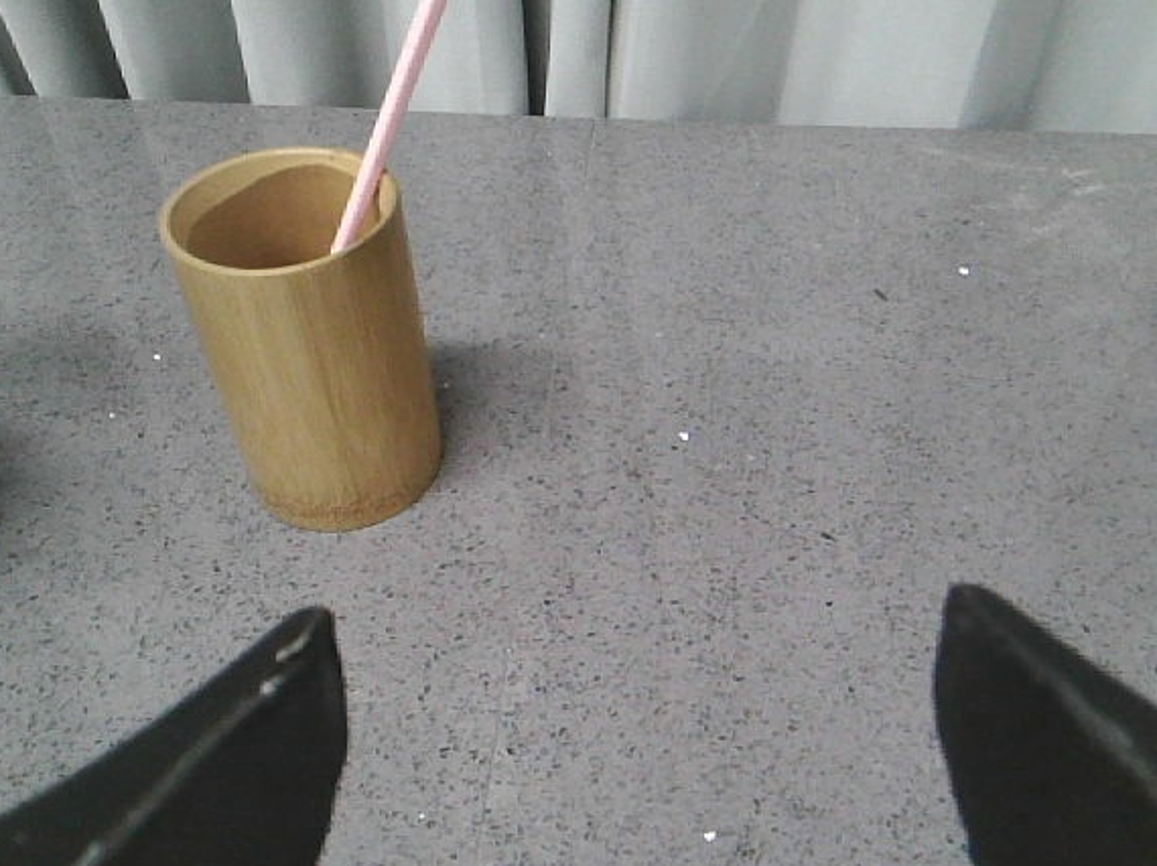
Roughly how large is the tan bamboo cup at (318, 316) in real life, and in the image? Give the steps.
Physical span: about 14.7 cm
Endpoints: (258, 153), (391, 515)
Span in the image = sqrt((391 - 258)^2 + (515 - 153)^2) = 386 px
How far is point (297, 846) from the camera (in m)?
0.10
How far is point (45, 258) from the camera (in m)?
0.54
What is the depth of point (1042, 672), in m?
0.09
